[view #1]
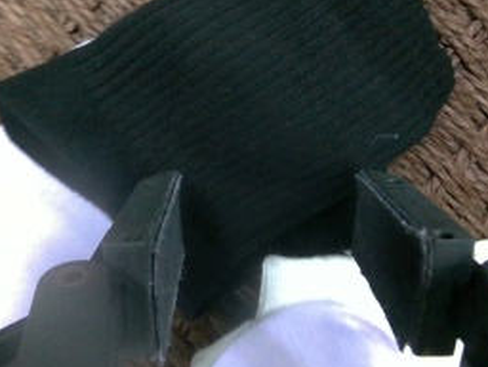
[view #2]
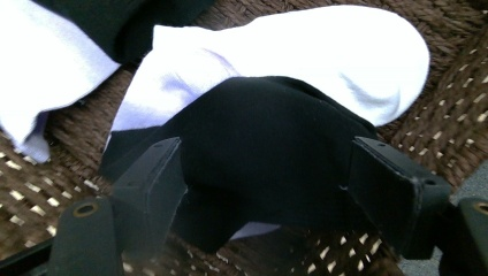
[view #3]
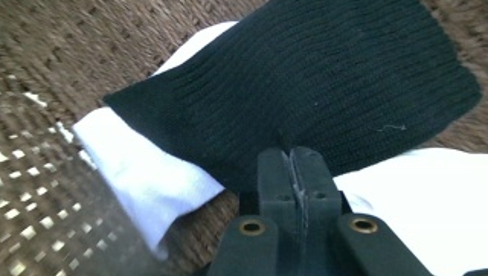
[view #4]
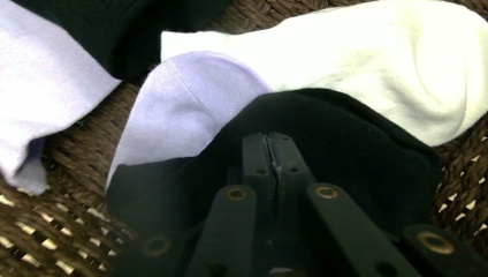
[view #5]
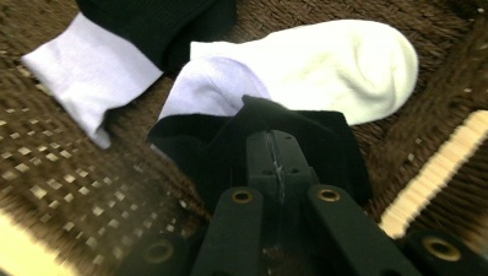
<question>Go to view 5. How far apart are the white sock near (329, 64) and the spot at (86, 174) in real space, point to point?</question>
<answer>about 182 millimetres</answer>
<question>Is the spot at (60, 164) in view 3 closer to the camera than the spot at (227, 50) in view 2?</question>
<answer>no</answer>
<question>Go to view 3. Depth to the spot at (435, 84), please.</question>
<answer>about 182 millimetres</answer>
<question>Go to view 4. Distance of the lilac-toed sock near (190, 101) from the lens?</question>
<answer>about 111 millimetres</answer>
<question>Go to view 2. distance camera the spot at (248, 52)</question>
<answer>about 149 millimetres</answer>
